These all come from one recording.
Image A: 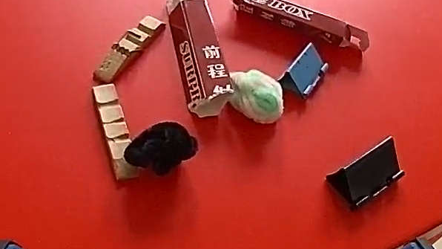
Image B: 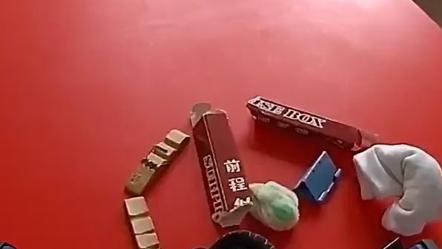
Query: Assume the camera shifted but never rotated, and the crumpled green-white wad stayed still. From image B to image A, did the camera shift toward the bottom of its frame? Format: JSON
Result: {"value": "yes"}
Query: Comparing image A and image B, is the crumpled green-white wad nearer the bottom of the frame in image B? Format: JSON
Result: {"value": "yes"}
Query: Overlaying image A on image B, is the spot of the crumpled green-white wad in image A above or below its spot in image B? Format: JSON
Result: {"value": "above"}
